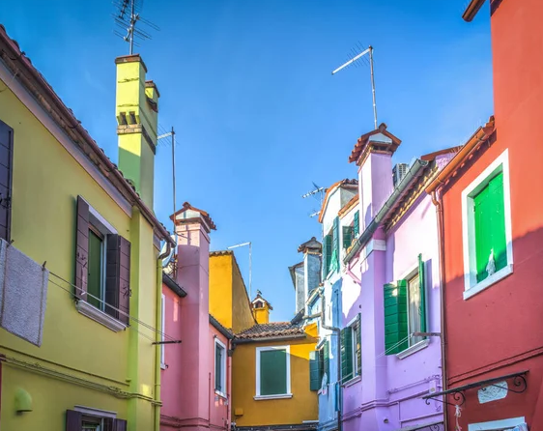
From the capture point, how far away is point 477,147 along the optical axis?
9161 millimetres

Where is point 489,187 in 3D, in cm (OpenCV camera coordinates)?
(265, -33, 912)

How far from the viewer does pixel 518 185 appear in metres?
8.15

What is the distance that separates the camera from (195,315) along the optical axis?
1680cm

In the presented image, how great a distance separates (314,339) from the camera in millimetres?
22608

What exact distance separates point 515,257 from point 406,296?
437 cm

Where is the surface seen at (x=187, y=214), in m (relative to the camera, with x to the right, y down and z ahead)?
(-1.96, -0.03, 17.64)

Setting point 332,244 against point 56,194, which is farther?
point 332,244

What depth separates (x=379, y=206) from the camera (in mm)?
14357

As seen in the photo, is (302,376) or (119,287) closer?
(119,287)

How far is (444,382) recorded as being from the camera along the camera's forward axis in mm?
10091

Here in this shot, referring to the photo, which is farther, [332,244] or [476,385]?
[332,244]

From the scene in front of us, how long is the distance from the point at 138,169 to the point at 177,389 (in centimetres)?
581

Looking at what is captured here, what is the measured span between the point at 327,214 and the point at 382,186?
17.8ft

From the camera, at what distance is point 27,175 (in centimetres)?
796

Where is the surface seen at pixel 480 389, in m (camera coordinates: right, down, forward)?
(2.48, 2.07, 8.90)

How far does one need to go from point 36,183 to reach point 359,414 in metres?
8.73

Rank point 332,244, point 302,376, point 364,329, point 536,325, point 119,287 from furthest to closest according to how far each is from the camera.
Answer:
point 302,376 → point 332,244 → point 364,329 → point 119,287 → point 536,325

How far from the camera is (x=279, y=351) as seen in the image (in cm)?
2280

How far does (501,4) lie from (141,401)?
24.3 feet

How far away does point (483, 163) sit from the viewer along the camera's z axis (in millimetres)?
9137

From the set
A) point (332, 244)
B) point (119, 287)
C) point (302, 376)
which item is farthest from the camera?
point (302, 376)

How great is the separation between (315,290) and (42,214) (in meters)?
14.5
